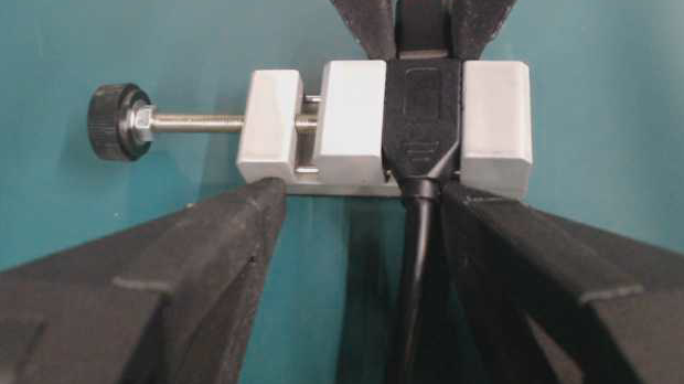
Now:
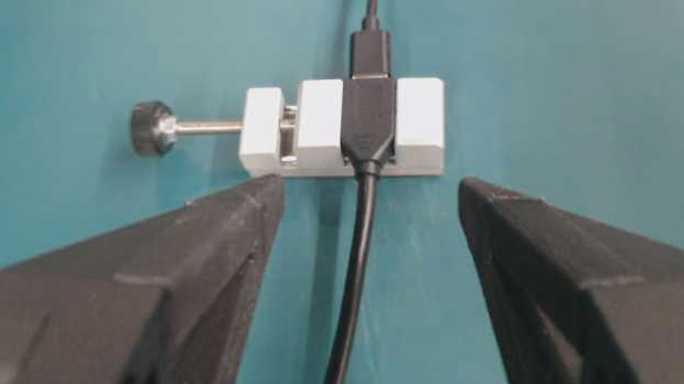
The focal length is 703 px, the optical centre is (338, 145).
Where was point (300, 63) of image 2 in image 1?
[324, 34]
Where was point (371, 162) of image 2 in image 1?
[426, 182]
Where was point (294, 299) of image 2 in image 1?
[309, 370]
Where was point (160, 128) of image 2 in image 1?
[130, 122]
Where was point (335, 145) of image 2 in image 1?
[374, 154]
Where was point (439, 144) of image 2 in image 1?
[524, 157]
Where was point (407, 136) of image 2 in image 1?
[478, 145]
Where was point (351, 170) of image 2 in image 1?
[396, 190]
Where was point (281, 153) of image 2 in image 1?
[297, 162]
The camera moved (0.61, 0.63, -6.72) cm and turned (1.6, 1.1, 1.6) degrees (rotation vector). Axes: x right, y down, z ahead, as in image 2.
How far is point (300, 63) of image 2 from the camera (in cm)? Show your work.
Match in image 1: (324, 34)
Lens distortion: small
Corrected for the turn = (324, 34) rotated by (-1.6, -1.1, -1.6) degrees = (308, 55)
Disparity in x = 308 - 300 = 8 px, too small to triangulate
Depth by eye ≈ 26.8 cm
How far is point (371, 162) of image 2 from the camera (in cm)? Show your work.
Match in image 1: (426, 182)
Lens distortion: small
Corrected for the turn = (426, 182) rotated by (-1.6, -1.1, -1.6) degrees = (414, 199)
Disparity in x = 414 - 371 = 43 px
Pixels from centre = 414 - 338 = 76 px
Depth = (focal length · move right - pixels from centre · move ahead) / disparity = (703 · 0.61 - 76 · (-6.72)) / 43 = (428.83 - (-510.72)) / 43 = 939.55 / 43 = 21.8 cm
